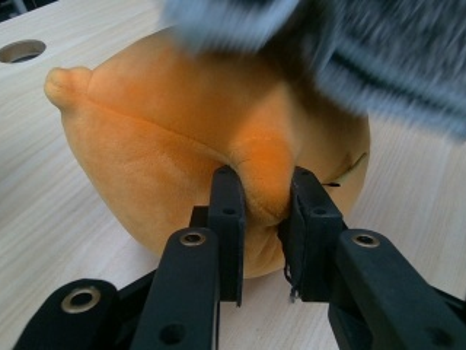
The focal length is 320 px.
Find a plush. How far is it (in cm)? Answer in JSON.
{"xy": [174, 113], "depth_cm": 11.1}
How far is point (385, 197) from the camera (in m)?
0.21
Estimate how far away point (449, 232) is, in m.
0.20
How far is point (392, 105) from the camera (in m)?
0.09
